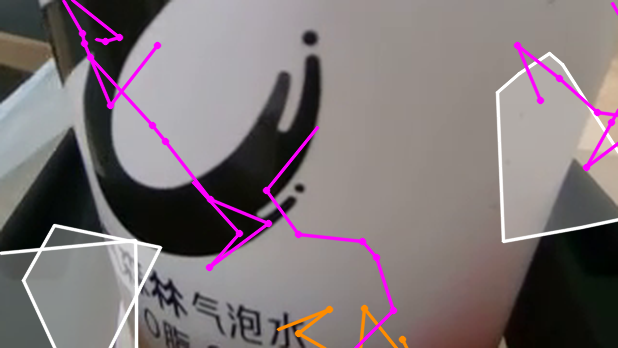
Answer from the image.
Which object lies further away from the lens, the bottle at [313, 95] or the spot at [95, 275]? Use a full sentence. Of the bottle at [313, 95] and the spot at [95, 275], the one with the larger depth is the spot at [95, 275].
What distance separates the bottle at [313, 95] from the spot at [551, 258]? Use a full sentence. The actual distance between the bottle at [313, 95] and the spot at [551, 258] is close to 4.6 cm.
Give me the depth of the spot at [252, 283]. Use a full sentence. Relative to the camera, the spot at [252, 283] sits at a depth of 7.3 cm.
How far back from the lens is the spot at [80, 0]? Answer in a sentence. The camera's distance to the spot at [80, 0] comes out to 6.3 cm.
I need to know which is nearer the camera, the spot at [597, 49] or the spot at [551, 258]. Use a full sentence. Of the spot at [597, 49] and the spot at [551, 258], the camera is closer to the spot at [597, 49].
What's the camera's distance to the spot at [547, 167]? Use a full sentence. From the lens, the spot at [547, 167] is about 7.4 cm away.
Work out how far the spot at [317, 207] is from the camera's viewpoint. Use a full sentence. The spot at [317, 207] lies at roughly 6.7 cm from the camera.
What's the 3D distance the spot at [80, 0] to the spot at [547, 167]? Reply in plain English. Straight-line distance, the spot at [80, 0] to the spot at [547, 167]: 5.5 cm.
